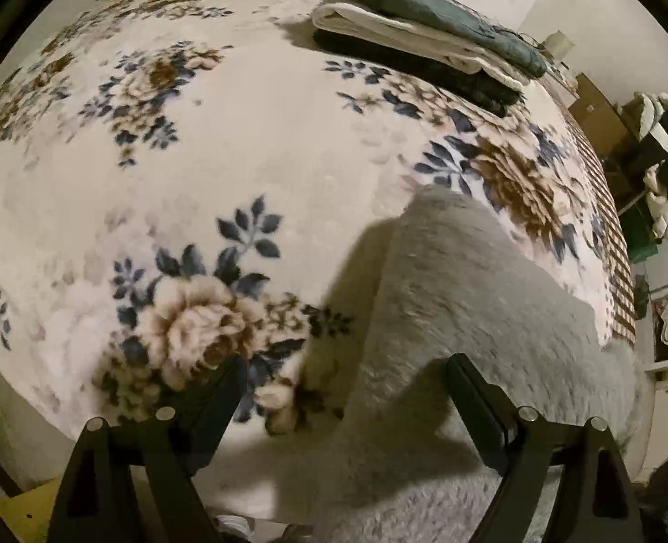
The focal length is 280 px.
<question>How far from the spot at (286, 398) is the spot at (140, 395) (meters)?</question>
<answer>0.126 meters</answer>
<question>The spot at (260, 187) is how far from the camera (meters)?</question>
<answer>0.227 meters</answer>
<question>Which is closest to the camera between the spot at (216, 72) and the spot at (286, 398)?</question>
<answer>the spot at (286, 398)</answer>
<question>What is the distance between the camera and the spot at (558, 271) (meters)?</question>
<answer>0.269 meters</answer>
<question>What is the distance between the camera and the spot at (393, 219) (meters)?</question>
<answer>0.243 meters</answer>
